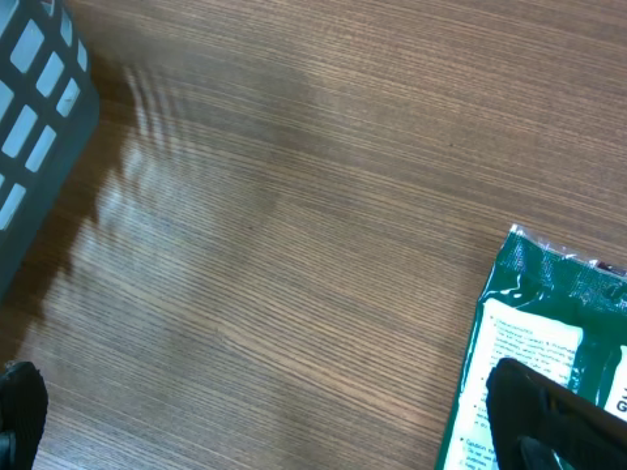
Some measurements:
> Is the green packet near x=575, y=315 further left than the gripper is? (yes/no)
no
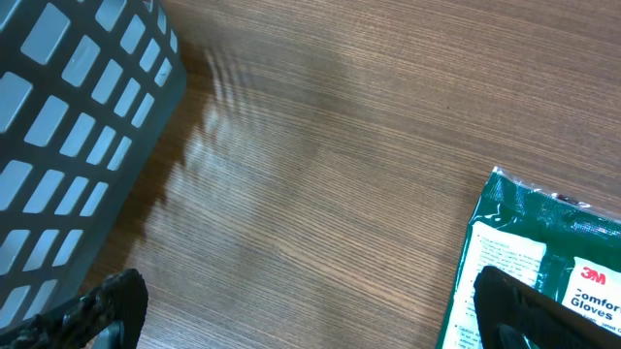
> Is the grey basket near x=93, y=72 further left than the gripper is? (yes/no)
yes
